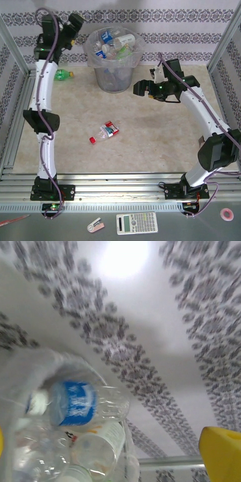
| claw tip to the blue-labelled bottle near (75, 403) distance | 6.7in |
